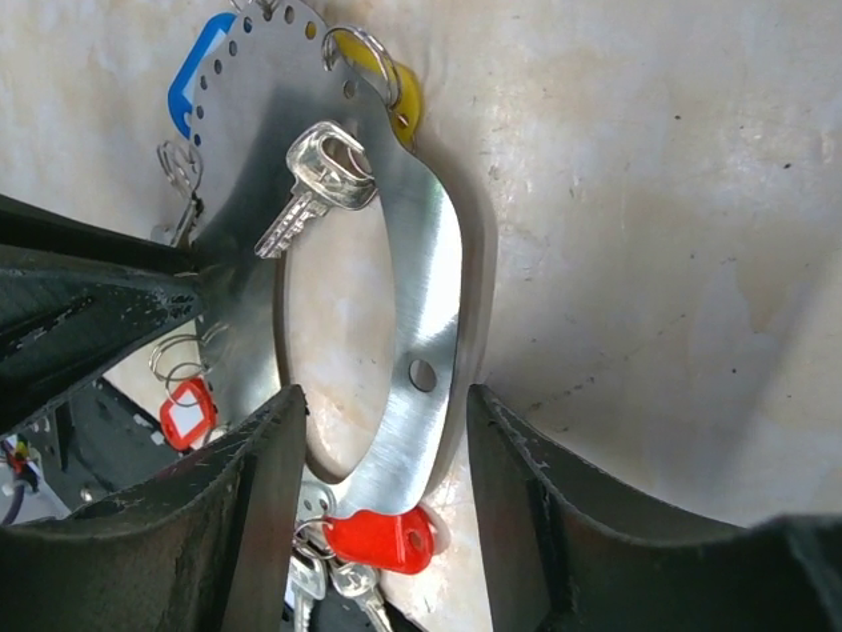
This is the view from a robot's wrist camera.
[request] Turn this picture upside down. Is the silver key near (333, 186) then on the right or left of the red tag near (188, 412)?
1: right
2: left
[reply] 2
[request] Suppose one were moved onto the camera's line of sight to the other, both keeping their distances. Which of the red tag near (188, 412) or the yellow-tagged key near (408, 106) would do the blocking?
1: the yellow-tagged key
2: the red tag
[reply] 1
[request] If the image is covered over from the bottom upward, is the red tag near (188, 412) hidden before the yellow-tagged key near (408, 106)?
1: yes
2: no
[reply] 1
[request] Suppose the red tag near (188, 412) stays put and the yellow-tagged key near (408, 106) is blown away from it. Would the yellow-tagged key near (408, 106) drift to the right in the photo?
1: no
2: yes
[reply] 2
[request] If you pan a magnifier upward starting at the photo's bottom edge, which of the red tag near (188, 412) or the red-tagged key near (380, 542) does it pass over first?
1: the red tag
2: the red-tagged key
[reply] 2
[request] If you pan a magnifier downward starting at the photo's top edge, which of the silver key near (333, 186) or the red-tagged key near (380, 542) does it pass over first?
1: the red-tagged key
2: the silver key
[reply] 2
